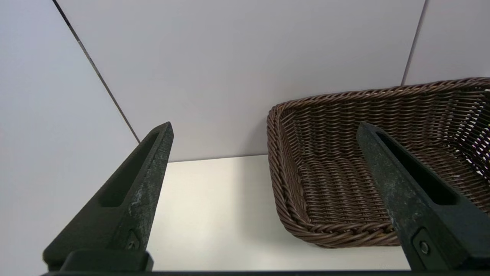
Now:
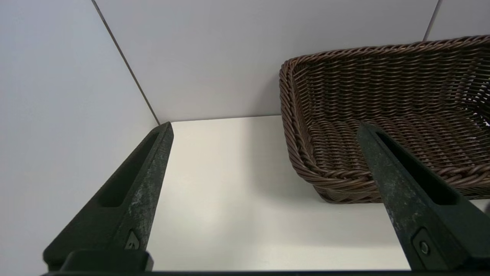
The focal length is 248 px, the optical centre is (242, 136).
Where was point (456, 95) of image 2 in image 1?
[438, 133]
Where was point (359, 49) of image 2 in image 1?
[342, 94]
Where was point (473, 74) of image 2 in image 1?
[451, 114]
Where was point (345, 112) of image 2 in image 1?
[333, 152]
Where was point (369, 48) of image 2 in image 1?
[351, 93]
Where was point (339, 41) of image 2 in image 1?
[323, 87]
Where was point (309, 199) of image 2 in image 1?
[302, 243]
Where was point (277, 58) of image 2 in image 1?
[263, 104]
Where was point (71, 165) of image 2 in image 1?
[62, 220]
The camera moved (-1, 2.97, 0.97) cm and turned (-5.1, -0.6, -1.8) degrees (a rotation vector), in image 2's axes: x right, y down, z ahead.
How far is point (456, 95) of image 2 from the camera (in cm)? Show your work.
In image 1: (438, 133)
Lens distortion: small
Without the rotation = (438, 133) rotated by (5.1, 0.6, 1.8) degrees = (443, 117)
Disparity in y = 117 - 95 = 22 px
Pixels from centre = 117 - 136 = -19 px
Depth = (focal length * move down - pixels from centre * move ahead) / disparity = (248 * 2.97 - (-19) * 0.97) / 22 = (736.56 - (-18.43)) / 22 = 754.99 / 22 = 34.3 cm
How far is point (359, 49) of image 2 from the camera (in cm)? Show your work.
In image 1: (342, 94)
Lens distortion: small
Without the rotation = (342, 94) rotated by (5.1, 0.6, 1.8) degrees = (349, 74)
Disparity in y = 74 - 49 = 25 px
Pixels from centre = 74 - 136 = -62 px
Depth = (focal length * move down - pixels from centre * move ahead) / disparity = (248 * 2.97 - (-62) * 0.97) / 25 = (736.56 - (-60.14)) / 25 = 796.7 / 25 = 31.9 cm
